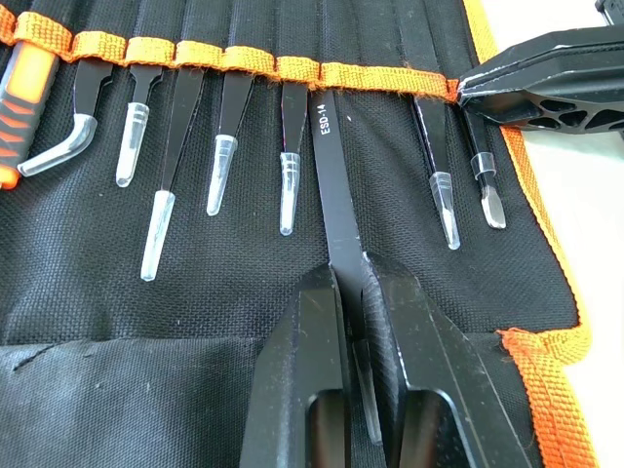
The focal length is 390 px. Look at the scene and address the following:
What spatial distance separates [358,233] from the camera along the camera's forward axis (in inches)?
3.93

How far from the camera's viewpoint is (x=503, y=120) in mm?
130

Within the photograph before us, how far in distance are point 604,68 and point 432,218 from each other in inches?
2.60

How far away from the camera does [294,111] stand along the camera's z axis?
0.119m

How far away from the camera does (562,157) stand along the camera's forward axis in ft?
0.450

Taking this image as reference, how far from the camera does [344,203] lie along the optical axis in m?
0.105

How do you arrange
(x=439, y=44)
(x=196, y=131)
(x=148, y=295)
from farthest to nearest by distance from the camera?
(x=439, y=44) → (x=196, y=131) → (x=148, y=295)

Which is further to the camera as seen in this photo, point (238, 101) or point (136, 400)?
point (238, 101)

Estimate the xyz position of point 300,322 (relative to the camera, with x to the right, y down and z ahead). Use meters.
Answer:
(-0.002, 0.016, 0.071)

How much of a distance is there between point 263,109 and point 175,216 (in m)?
0.044

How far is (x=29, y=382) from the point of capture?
79 millimetres

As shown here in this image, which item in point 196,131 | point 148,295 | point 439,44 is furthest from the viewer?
point 439,44

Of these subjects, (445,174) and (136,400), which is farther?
(445,174)

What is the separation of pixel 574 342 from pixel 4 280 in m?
0.146

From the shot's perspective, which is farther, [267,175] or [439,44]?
[439,44]

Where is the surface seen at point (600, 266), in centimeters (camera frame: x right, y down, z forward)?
(9.0, 1.0, 11.8)

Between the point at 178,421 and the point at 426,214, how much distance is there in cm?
8.4

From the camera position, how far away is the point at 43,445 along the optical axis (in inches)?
2.98

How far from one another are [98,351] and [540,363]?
0.106 metres

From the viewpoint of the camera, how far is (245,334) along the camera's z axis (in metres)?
0.092

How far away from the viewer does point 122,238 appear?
0.316ft

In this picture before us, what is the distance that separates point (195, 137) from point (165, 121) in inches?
0.42

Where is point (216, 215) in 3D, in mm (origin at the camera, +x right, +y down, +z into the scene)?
(-26, -5, 103)
